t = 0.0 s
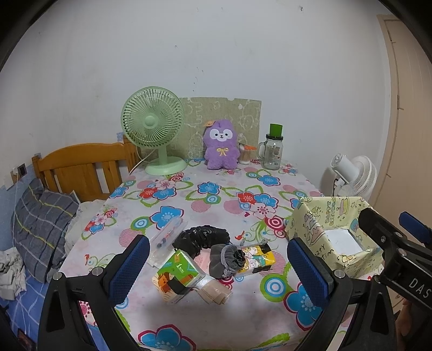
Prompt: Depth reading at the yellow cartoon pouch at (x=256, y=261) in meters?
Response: I'd say 0.249 m.

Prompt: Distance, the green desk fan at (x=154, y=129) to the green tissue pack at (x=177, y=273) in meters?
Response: 0.433 m or so.

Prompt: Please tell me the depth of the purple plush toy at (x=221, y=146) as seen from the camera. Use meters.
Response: I'd say 0.624 m.

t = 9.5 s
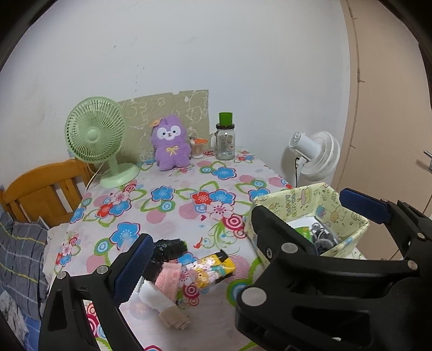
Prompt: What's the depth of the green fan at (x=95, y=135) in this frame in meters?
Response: I'd estimate 0.366 m.

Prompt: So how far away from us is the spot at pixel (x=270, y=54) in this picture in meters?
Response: 0.577 m.

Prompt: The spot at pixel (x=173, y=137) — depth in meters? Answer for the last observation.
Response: I'd estimate 0.580 m.

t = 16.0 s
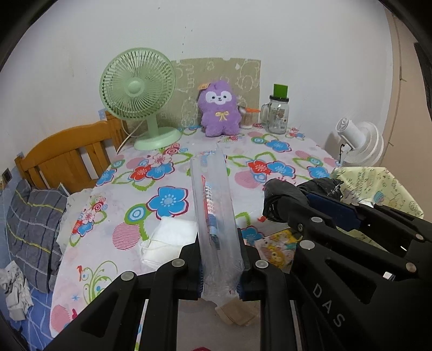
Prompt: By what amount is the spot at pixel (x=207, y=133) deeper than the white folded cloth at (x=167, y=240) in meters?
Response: I'd say 0.322 m.

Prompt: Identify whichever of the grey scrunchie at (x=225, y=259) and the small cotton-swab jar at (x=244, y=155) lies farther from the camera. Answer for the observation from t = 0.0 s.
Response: The small cotton-swab jar is the farther one.

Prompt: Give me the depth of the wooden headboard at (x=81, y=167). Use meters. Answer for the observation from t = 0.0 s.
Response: 0.689 m or so.

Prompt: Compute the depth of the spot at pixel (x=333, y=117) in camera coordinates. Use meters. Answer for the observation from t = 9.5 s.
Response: Somewhere near 0.879 m.

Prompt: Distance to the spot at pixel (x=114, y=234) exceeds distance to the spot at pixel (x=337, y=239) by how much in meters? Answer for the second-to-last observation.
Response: The gap is 0.052 m.

